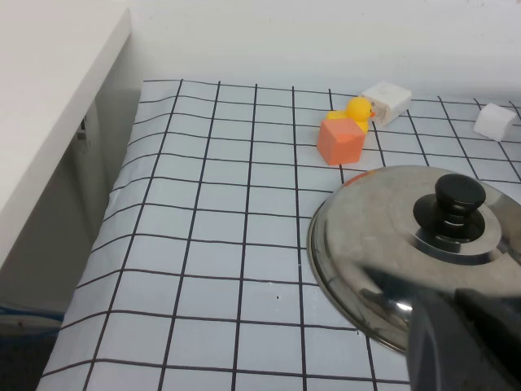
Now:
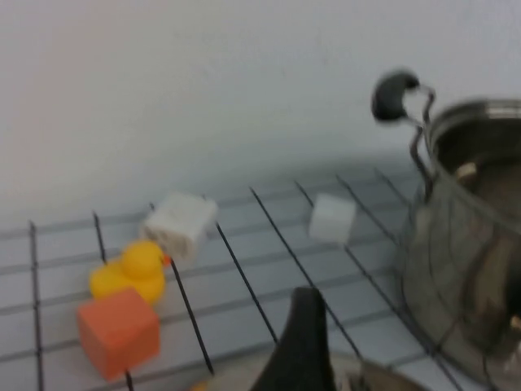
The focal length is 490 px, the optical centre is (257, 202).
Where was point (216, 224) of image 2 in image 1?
[407, 111]
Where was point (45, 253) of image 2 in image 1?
[298, 103]
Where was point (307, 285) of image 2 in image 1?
[463, 156]
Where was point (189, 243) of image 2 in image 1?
[388, 110]
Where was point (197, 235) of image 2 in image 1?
[395, 107]
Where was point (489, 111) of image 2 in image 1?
out of view
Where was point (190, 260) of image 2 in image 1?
[385, 125]
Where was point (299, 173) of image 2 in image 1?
[480, 93]
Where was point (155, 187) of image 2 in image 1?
[370, 80]
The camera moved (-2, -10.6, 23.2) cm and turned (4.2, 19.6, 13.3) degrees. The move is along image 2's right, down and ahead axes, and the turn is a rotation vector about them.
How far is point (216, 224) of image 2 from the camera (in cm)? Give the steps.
Match in image 1: (407, 111)
Lens distortion: small
With the camera's turn undone = (407, 111) rotated by (-4.2, -19.6, -13.3) degrees = (216, 139)
Shift in y = 139 - 224 = -85 px
Pixels from centre = 139 - 202 = -63 px
Depth = (focal length * move down - pixels from centre * move ahead) / shift = (490 * (-10.6) - (-63) * 23.2) / (-85) = (-5194 - (-1461.6)) / (-85) = -3732.4 / (-85) = 43.9 cm
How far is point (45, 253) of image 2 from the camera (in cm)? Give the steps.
Match in image 1: (298, 103)
Lens distortion: small
With the camera's turn undone = (298, 103) rotated by (-4.2, -19.6, -13.3) degrees = (109, 150)
Shift in y = 150 - 253 = -103 px
Pixels from centre = 150 - 202 = -52 px
Depth = (focal length * move down - pixels from centre * move ahead) / shift = (490 * (-10.6) - (-52) * 23.2) / (-103) = (-5194 - (-1206.4)) / (-103) = -3987.6 / (-103) = 38.7 cm
